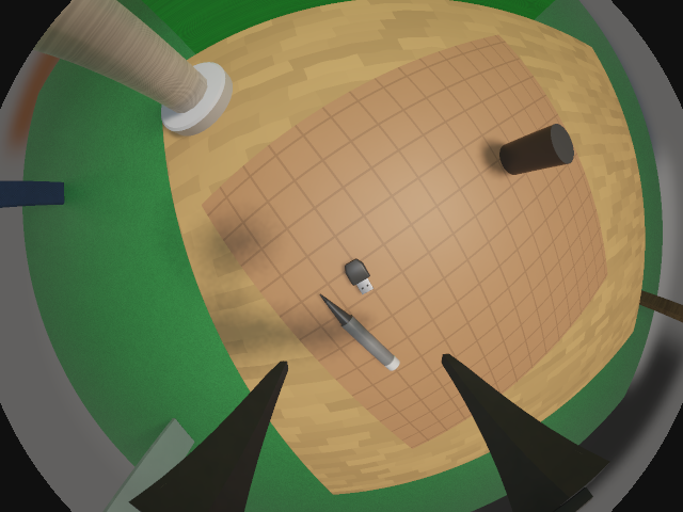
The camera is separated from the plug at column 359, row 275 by 0.207 m.
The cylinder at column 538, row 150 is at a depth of 0.135 m.
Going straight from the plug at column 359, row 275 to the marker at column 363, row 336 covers 0.058 m.
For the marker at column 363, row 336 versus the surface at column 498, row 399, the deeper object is the marker at column 363, row 336.
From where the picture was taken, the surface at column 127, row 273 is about 0.974 m away.
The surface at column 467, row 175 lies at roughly 0.198 m from the camera.
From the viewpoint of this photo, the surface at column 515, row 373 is 0.235 m away.
